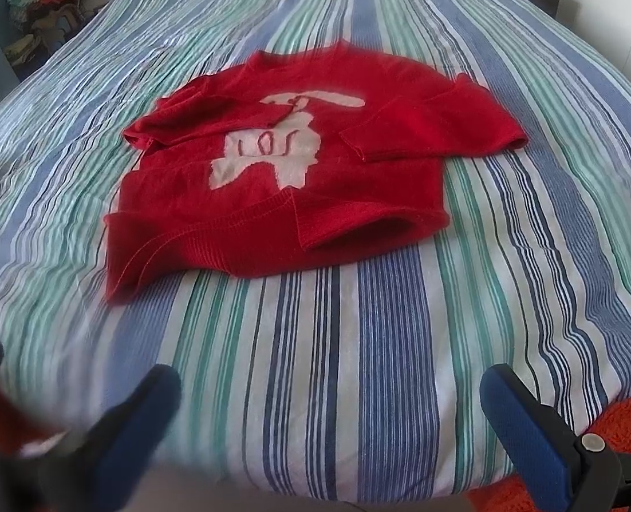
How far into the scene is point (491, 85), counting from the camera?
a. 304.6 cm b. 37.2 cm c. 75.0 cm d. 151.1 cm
b
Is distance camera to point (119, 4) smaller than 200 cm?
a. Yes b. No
a
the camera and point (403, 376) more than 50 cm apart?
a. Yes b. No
b
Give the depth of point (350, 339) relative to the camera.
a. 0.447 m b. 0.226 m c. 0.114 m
b
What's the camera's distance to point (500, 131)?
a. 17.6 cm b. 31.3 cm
b
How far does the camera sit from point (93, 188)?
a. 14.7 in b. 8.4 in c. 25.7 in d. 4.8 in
a
